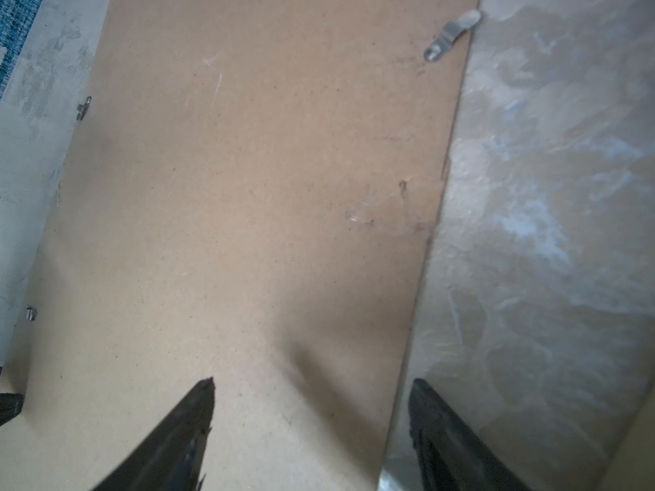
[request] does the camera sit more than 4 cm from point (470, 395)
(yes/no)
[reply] Yes
